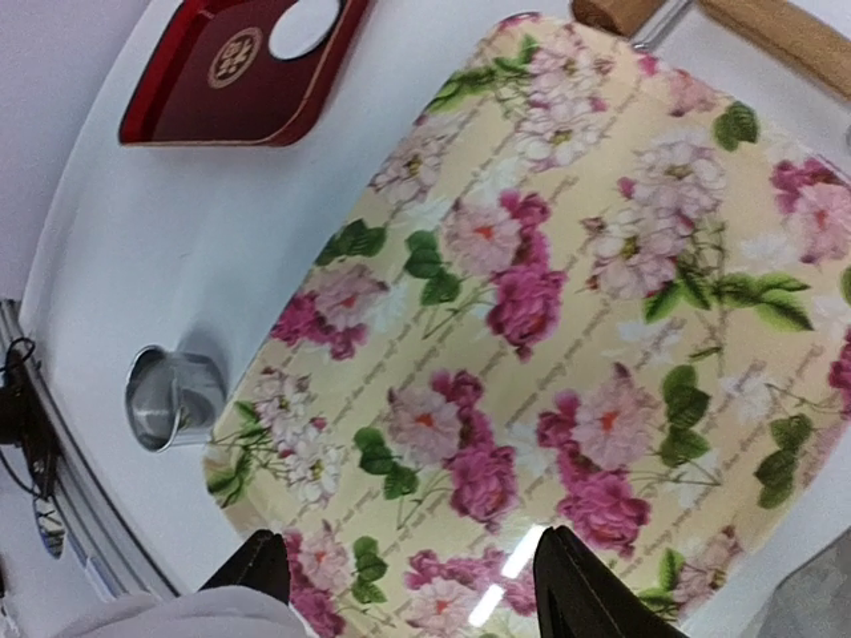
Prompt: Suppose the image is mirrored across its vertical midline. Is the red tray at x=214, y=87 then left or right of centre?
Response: right

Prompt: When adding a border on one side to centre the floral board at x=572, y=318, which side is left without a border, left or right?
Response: left

